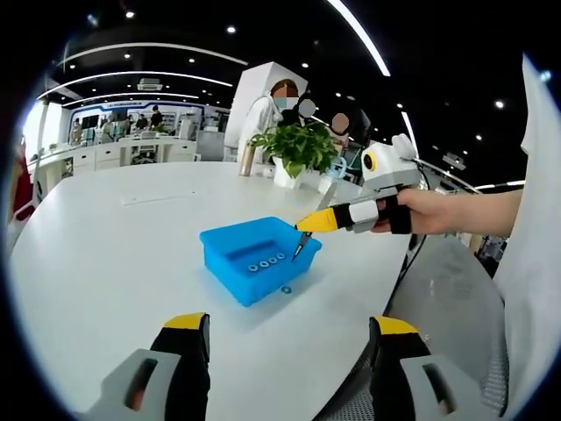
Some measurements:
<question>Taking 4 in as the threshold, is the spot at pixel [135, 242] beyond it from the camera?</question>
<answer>yep</answer>
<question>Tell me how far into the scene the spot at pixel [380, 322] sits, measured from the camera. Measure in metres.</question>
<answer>0.092 m</answer>
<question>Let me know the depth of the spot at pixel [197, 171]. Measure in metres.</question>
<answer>0.774 m</answer>
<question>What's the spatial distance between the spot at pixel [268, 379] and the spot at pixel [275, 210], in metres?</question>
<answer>0.461 m</answer>
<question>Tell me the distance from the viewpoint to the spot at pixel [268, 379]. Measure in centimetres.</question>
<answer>14.1 cm</answer>
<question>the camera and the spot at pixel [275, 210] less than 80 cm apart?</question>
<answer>yep</answer>
